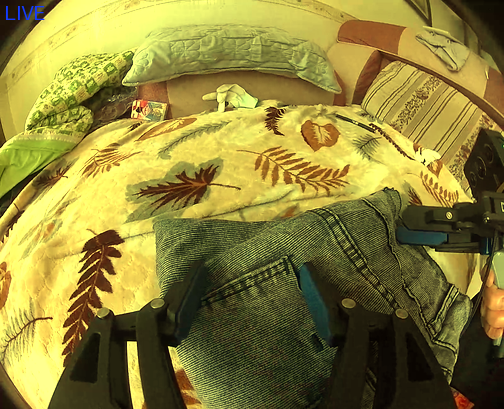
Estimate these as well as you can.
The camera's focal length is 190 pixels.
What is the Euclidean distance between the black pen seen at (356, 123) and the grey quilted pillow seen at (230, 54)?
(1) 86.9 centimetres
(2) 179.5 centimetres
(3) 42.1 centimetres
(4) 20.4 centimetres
(3)
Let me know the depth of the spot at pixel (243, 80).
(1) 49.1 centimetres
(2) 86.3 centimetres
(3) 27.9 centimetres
(1)
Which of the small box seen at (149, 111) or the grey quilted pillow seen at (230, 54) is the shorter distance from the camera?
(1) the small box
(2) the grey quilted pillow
(2)
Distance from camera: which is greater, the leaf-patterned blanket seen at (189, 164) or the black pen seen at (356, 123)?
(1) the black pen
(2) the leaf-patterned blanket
(1)
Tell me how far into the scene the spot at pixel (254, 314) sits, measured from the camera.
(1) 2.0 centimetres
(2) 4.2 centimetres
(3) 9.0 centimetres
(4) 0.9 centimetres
(3)
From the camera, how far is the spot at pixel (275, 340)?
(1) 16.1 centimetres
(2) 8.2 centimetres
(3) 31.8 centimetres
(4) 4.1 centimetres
(2)
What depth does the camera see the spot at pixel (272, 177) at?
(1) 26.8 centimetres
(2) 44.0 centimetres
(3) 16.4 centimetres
(1)
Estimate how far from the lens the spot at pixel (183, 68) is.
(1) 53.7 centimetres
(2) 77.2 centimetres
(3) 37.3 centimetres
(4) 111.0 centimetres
(3)
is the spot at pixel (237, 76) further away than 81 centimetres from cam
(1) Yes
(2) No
(2)
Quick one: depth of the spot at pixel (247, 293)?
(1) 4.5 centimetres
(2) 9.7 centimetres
(2)
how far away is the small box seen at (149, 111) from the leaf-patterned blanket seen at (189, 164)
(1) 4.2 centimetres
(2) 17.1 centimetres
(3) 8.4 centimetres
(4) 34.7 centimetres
(4)
